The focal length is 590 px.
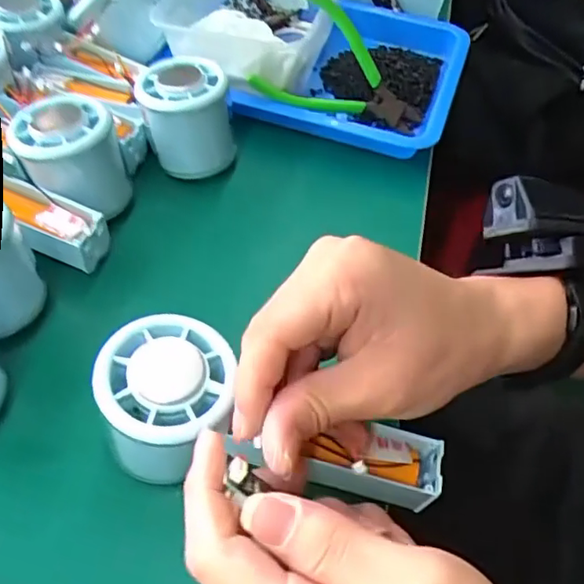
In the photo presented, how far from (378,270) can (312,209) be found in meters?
0.228

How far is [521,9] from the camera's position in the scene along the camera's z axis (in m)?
0.709

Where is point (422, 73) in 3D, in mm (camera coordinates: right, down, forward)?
(107, -180, 481)

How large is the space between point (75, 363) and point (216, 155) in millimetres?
160

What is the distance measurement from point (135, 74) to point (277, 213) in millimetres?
141

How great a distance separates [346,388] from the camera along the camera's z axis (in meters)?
0.221

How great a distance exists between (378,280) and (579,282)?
0.122 metres

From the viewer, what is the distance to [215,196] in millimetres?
414

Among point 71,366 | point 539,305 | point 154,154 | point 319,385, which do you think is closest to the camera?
point 319,385

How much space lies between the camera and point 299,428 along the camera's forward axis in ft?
0.700

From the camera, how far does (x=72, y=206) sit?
33.4cm

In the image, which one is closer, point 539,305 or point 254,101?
point 539,305

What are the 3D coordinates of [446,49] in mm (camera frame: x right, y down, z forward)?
(132, -207, 500)

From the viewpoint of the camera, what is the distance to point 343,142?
1.399 feet

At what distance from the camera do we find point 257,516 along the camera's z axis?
0.634ft

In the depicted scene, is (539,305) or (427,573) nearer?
(427,573)

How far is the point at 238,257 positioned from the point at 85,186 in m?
0.125

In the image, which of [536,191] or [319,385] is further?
[536,191]

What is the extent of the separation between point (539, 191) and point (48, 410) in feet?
0.882

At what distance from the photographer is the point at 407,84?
1.518 ft

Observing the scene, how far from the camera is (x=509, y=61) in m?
0.746

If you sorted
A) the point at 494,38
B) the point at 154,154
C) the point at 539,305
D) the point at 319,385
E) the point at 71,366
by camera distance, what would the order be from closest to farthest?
the point at 319,385 → the point at 539,305 → the point at 71,366 → the point at 154,154 → the point at 494,38

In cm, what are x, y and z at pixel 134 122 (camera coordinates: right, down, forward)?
(-10.3, -11.1, 38.4)
